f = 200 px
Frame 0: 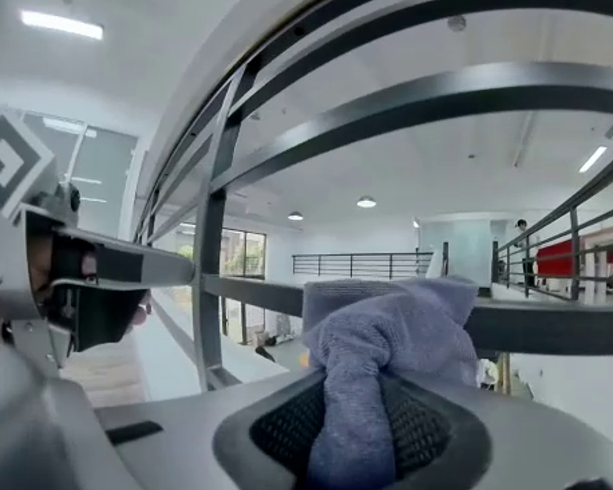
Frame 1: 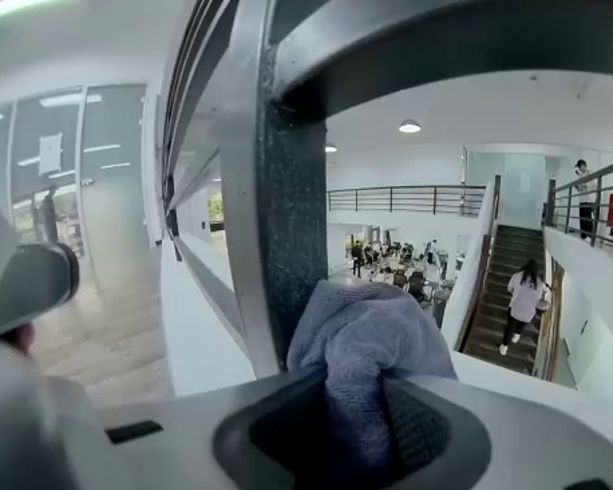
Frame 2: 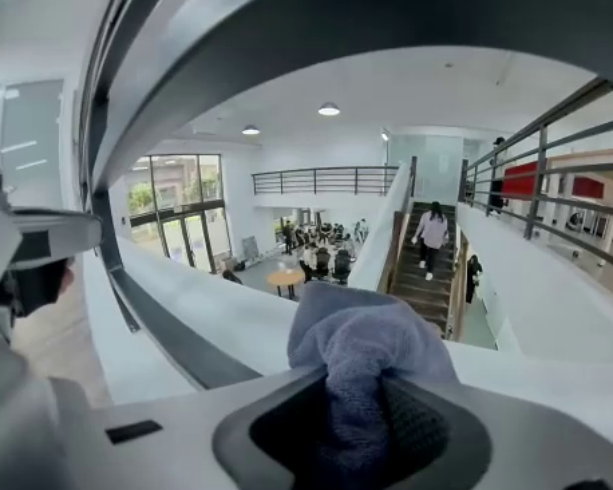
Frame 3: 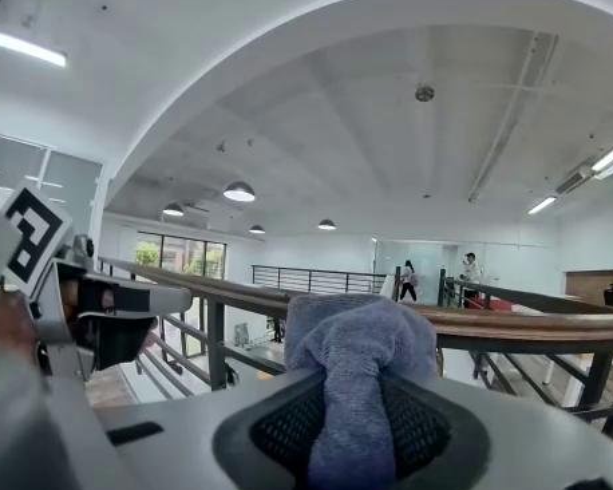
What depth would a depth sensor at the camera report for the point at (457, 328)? 1.0ft
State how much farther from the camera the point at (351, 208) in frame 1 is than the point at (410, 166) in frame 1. 6.7ft
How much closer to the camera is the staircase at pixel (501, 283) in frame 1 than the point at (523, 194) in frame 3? 2.6ft
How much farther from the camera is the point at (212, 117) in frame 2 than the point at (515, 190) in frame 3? 5.9ft
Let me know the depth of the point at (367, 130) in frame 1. 21.4ft
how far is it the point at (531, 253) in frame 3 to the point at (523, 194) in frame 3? 6.0ft
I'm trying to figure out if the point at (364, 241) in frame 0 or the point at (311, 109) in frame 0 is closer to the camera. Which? The point at (311, 109) in frame 0
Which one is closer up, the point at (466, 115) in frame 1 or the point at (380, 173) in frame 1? The point at (466, 115) in frame 1
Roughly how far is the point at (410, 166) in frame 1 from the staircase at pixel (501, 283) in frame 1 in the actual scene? 16.1ft
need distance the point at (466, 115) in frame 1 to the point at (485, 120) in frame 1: 1.8ft
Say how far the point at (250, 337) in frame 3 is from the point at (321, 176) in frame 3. 26.6ft
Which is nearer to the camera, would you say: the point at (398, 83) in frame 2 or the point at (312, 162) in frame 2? The point at (398, 83) in frame 2
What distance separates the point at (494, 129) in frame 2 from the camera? 12.1ft
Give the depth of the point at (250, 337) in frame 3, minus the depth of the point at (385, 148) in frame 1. 8.0ft
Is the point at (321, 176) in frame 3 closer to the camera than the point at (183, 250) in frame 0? Yes
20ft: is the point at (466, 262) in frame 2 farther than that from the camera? No
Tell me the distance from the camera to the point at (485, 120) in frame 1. 12.6ft
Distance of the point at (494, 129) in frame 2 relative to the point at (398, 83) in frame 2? 9.8ft
